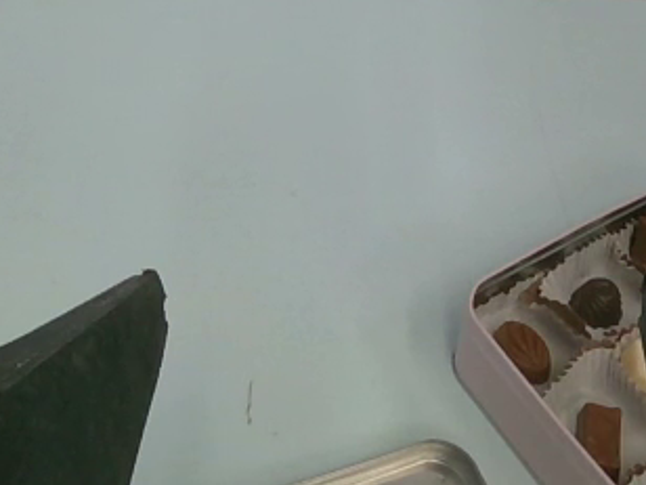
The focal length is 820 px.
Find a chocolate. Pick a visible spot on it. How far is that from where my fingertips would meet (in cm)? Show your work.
Where the fingertips would meet: pixel (399, 295), depth: about 14.9 cm
Chocolate: pixel (535, 349), depth: about 42.6 cm
Ahead = object depth - fingertip depth = 42.6 - 14.9 = 27.7 cm
Right of the fingertips: about 6.7 cm
Down from the fingertips: about 6.1 cm
Total distance = sqrt(ahead^2 + right^2 + down^2) = sqrt(27.7^2 + 6.7^2 + 6.1^2) = 29.1 cm
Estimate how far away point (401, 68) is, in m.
0.61
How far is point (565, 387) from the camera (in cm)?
40.4
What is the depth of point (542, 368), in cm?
41.7
